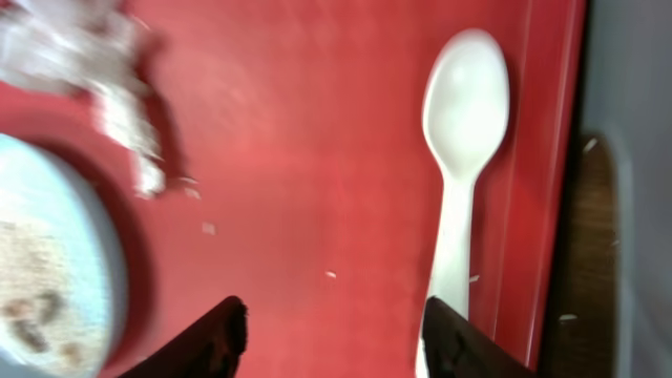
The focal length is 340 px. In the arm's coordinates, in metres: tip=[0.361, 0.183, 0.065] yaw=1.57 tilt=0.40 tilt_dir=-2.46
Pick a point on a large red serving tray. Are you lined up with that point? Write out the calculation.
Large red serving tray: at (288, 78)
Spot straight below the gripper: (372, 240)
Error right in the picture ≈ -0.044 m
Error up in the picture ≈ 0.080 m
Picture right, in the arm's axes = (cos(yaw), sin(yaw)) = (cos(1.57), sin(1.57)) = (0.001, 1.000)
Picture up, in the arm's axes = (-sin(yaw), cos(yaw)) = (-1.000, 0.001)
Move = error right × picture right + error up × picture up = -0.044 × (0.001, 1.000) + 0.080 × (-1.000, 0.001) = (-0.080, -0.044) m
Goal = tip + move = (0.361, 0.183) + (-0.080, -0.044) = (0.281, 0.139) m
Distance to move = √((-0.080)² + (-0.044)²) = 0.091 m
Lined up (within 0.02 m)? 0.091 ≥ 0.02, so no
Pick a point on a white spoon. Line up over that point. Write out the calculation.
White spoon: at (465, 111)
Spot straight below the gripper: (372, 240)
Error right in the picture ≈ 0.039 m
Error up in the picture ≈ 0.061 m
Picture right, in the arm's axes = (cos(yaw), sin(yaw)) = (cos(1.57), sin(1.57)) = (0.001, 1.000)
Picture up, in the arm's axes = (-sin(yaw), cos(yaw)) = (-1.000, 0.001)
Move = error right × picture right + error up × picture up = 0.039 × (0.001, 1.000) + 0.061 × (-1.000, 0.001) = (-0.061, 0.039) m
Goal = tip + move = (0.361, 0.183) + (-0.061, 0.039) = (0.300, 0.222) m
Distance to move = √((-0.061)² + 0.039²) = 0.072 m
Lined up already (within 0.02 m)? 0.072 ≥ 0.02, so no
